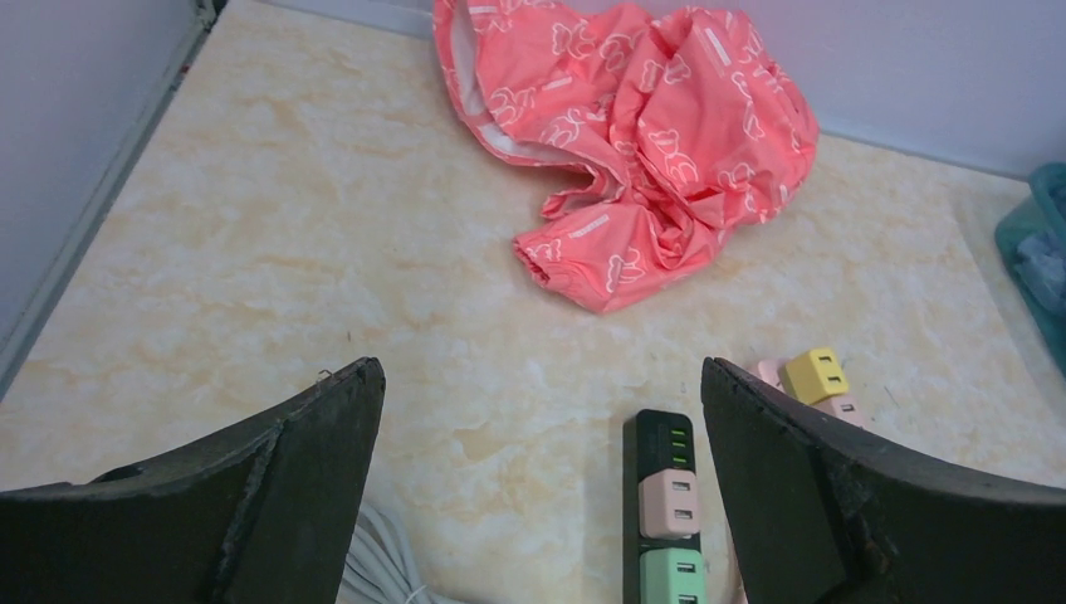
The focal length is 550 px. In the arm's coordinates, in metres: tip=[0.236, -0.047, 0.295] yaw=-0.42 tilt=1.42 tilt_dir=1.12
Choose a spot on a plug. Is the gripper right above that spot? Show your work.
Plug: at (671, 566)
Going straight down, the gripper lands at: (456, 532)
Gap right in the picture: about 0.129 m
Gap up in the picture: about -0.027 m
Picture right, in the arm's axes = (cos(yaw), sin(yaw)) = (cos(-0.42), sin(-0.42)) = (0.913, -0.408)
Picture up, in the arm's axes = (-sin(yaw), cos(yaw)) = (0.408, 0.913)
Move = gap right * picture right + gap up * picture up = 0.129 * (0.913, -0.408) + (-0.027) * (0.408, 0.913) = (0.107, -0.077) m
Target = tip + move = (0.236, -0.047) + (0.107, -0.077) = (0.343, -0.124) m
Distance to move = sqrt(0.107^2 + (-0.077)^2) = 0.132 m
Lined up (within 0.02 m)? 0.132 >= 0.02, so no
